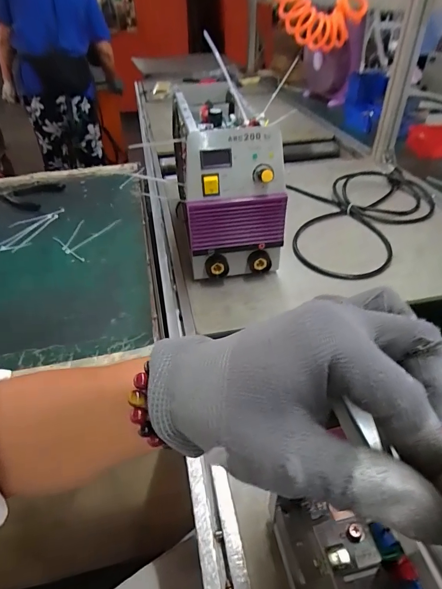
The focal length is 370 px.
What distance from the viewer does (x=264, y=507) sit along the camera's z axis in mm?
364

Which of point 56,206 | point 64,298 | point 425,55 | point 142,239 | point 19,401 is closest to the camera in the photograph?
point 19,401

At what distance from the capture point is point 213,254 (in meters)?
0.587

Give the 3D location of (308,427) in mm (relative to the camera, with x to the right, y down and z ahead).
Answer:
(34, 51, 141)

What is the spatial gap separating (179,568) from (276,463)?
0.481 m

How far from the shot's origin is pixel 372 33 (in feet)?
5.136

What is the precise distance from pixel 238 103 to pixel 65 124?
1547 millimetres

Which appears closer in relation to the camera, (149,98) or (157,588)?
(157,588)

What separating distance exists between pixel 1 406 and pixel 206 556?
220 millimetres

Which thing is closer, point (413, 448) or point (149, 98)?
point (413, 448)

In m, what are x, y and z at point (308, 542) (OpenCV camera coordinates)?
(0.076, 0.218, 0.324)

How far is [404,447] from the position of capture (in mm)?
135

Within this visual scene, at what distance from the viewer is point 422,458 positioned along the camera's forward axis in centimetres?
13.4

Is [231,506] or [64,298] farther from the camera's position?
[64,298]

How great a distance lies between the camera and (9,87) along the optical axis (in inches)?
76.66

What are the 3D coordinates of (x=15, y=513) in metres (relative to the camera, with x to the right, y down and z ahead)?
(-0.317, 0.339, 0.571)

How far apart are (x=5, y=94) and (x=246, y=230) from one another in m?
2.146

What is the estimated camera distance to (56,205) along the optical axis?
87.0cm

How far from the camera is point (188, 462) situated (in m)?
0.393

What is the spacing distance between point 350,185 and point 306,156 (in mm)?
358

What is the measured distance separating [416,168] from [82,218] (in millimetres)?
919

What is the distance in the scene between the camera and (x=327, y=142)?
1145 mm

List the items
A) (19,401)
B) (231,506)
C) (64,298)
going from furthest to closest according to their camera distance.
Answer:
(64,298) > (231,506) > (19,401)
